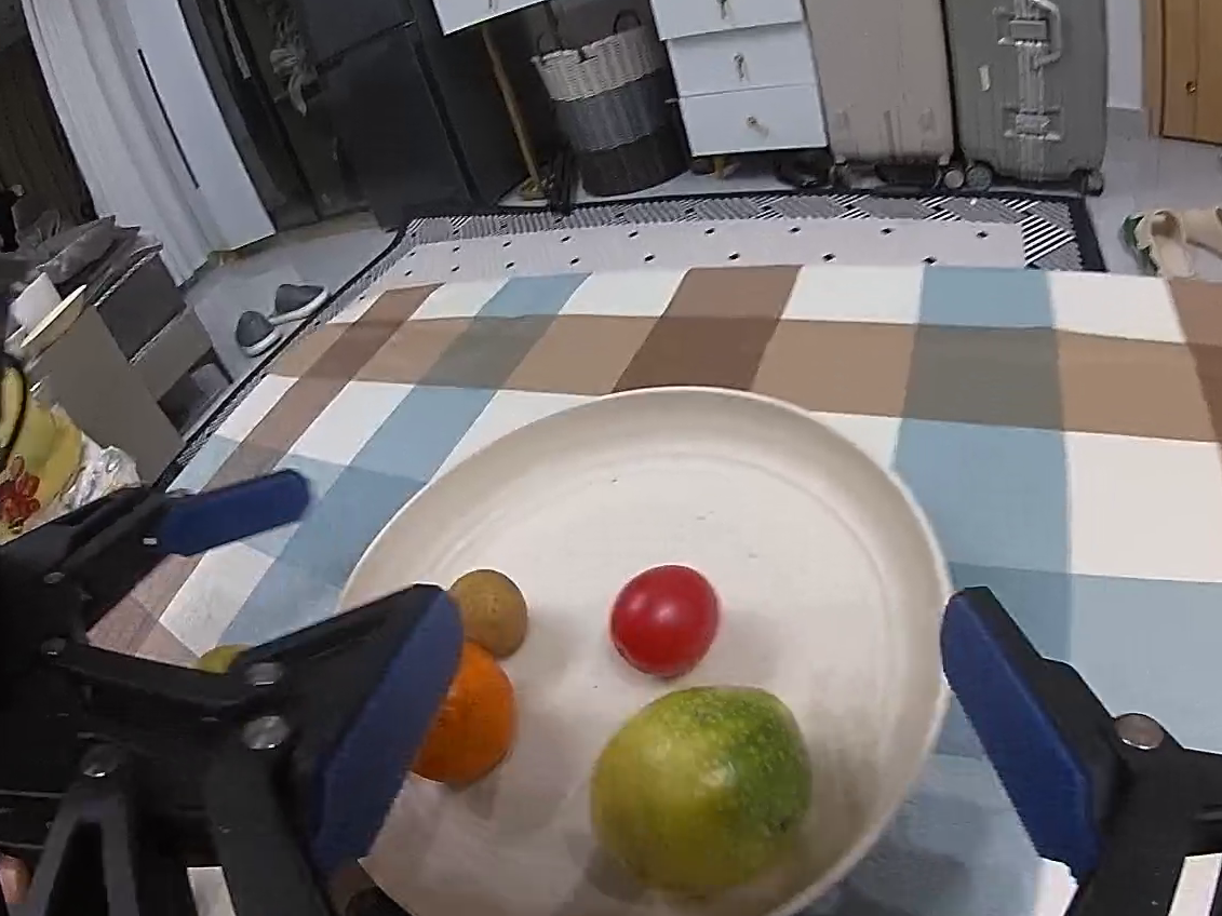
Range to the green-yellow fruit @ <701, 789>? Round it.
0.12 m
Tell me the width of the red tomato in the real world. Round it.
0.03 m
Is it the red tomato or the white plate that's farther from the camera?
the white plate
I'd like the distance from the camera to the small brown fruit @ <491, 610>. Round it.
0.19 m
